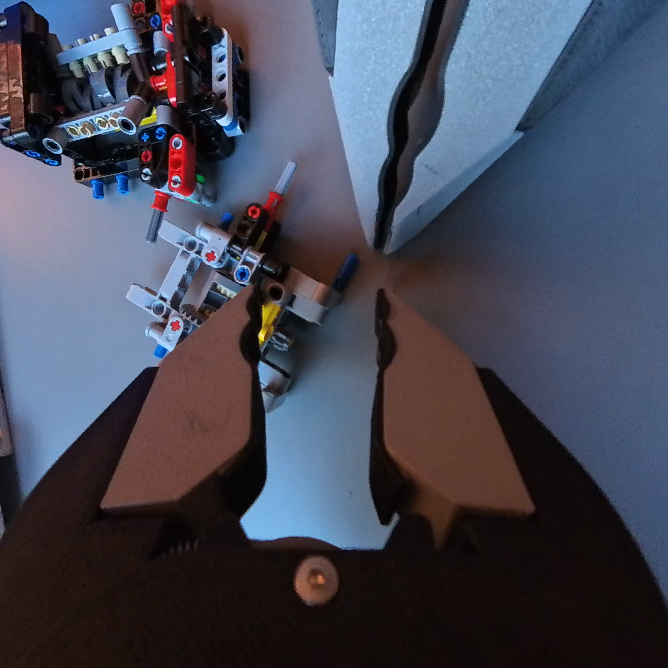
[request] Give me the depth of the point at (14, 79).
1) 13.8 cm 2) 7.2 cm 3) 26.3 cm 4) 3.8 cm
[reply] 1
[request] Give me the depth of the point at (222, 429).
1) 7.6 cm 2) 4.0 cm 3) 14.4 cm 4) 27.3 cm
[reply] 1
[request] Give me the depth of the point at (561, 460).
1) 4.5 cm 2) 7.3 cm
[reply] 2
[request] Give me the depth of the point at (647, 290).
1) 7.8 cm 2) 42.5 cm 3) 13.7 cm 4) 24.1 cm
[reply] 3
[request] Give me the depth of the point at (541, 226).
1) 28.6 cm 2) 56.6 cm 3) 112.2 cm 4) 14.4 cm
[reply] 4
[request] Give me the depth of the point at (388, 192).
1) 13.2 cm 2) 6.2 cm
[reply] 1
